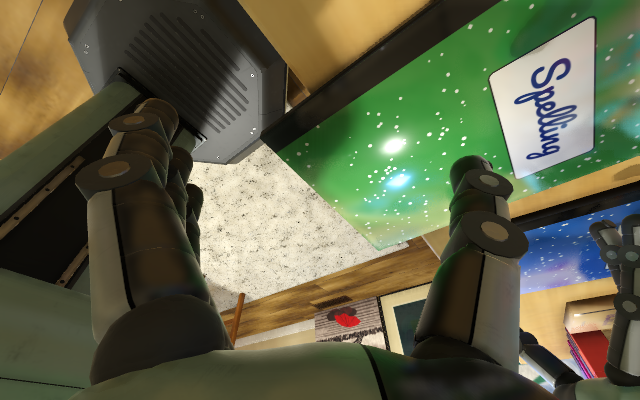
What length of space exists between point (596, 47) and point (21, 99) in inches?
59.85

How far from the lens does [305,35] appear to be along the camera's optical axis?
0.504 feet

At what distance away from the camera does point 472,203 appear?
10.1 cm

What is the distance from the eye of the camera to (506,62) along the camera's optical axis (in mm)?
155

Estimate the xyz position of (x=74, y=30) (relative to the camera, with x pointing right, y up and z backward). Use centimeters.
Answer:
(-54.6, 37.7, -57.3)

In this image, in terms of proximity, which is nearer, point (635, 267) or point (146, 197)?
point (146, 197)

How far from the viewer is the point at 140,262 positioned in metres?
0.047

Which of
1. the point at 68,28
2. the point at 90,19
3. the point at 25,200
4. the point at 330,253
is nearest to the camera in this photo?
the point at 25,200

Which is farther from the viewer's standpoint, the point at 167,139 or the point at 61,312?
the point at 61,312

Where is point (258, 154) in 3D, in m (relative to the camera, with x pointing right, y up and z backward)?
(-0.265, 0.196, -1.113)

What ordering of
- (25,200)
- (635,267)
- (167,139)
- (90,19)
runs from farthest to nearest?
(90,19), (25,200), (635,267), (167,139)

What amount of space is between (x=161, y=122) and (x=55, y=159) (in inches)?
20.30

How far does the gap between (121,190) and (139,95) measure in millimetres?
748

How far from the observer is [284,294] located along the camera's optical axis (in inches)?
83.91

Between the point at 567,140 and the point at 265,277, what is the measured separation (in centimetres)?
190.7

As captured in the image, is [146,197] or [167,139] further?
[167,139]

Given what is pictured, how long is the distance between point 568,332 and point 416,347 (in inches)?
26.43

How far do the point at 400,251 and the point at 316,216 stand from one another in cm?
64.4

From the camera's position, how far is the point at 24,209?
37.7cm

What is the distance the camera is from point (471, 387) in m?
0.038

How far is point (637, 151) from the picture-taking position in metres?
0.200

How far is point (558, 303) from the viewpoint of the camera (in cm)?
42.8

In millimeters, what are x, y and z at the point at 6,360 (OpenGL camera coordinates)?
(-237, -121, -195)
